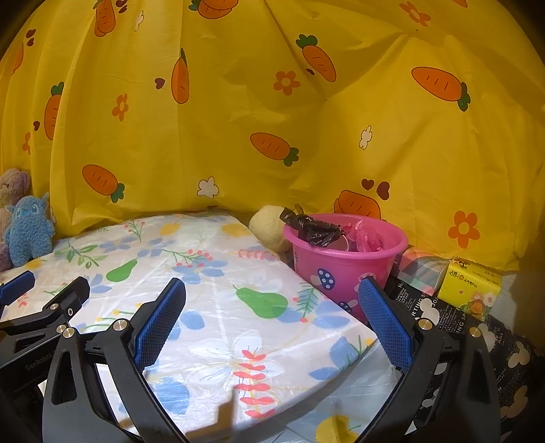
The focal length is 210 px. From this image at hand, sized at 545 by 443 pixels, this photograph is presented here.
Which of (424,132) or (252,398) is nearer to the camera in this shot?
(252,398)

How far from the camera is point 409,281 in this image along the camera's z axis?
39.7 cm

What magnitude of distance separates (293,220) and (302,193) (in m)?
0.365

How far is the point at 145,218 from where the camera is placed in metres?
0.546

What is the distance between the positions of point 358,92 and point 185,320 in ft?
2.231

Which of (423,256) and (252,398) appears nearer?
(252,398)

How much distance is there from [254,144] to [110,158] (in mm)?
460

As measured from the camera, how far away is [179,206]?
1.891 feet

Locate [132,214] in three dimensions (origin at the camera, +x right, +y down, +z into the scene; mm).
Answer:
(-428, -26, 549)

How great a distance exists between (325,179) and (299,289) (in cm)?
45.8

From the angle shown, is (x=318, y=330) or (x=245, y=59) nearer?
(x=318, y=330)

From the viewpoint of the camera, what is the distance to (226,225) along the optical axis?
1.816 feet

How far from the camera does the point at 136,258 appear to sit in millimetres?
394

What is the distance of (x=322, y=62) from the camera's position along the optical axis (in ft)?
1.533

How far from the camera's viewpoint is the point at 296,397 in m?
0.156

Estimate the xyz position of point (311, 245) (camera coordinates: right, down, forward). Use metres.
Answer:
(0.059, 0.032, 0.303)

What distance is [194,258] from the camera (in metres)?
0.413

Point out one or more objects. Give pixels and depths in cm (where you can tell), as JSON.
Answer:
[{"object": "black printed cloth", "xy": [443, 317]}, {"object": "yellow tissue pack", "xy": [472, 290]}, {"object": "pink checked packet", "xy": [422, 273], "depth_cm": 36.5}, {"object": "bucket", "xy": [344, 269], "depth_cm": 29.7}]
